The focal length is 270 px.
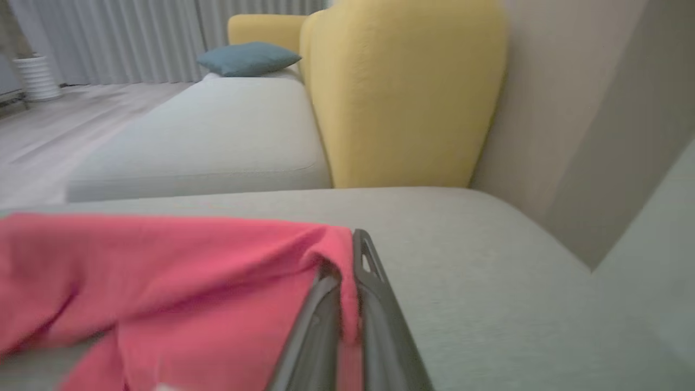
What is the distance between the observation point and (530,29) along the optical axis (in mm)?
453

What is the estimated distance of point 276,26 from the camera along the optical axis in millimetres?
2312

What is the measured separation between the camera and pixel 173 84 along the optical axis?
307.8cm

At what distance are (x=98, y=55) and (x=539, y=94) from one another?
4.308 metres

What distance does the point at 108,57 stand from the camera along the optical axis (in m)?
2.906

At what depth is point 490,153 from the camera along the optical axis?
56.9 cm

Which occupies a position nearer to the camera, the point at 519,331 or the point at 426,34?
the point at 519,331

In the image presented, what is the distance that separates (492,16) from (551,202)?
12.93 inches

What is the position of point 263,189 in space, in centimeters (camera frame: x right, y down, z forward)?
(-18.3, -6.0, 57.6)

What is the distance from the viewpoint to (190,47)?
9.874ft

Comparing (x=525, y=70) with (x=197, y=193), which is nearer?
(x=525, y=70)

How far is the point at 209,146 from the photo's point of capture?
0.603 metres

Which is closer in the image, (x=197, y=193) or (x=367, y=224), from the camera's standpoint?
(x=367, y=224)

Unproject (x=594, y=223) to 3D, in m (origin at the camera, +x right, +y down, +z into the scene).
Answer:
(0.400, 0.010, 0.422)

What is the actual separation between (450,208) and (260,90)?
1.032 metres

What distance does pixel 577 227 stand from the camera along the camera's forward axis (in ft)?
1.474

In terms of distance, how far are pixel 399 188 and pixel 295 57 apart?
146.2 centimetres

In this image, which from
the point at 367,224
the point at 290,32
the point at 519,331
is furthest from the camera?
the point at 290,32

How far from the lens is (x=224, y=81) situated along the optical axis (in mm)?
1270

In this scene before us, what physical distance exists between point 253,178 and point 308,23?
1.446 m

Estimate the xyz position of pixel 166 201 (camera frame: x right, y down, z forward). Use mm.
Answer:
(-270, -23, 394)

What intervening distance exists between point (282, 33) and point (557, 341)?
2847 millimetres

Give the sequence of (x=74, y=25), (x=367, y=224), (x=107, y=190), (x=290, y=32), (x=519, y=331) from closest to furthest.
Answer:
(x=519, y=331)
(x=367, y=224)
(x=107, y=190)
(x=290, y=32)
(x=74, y=25)
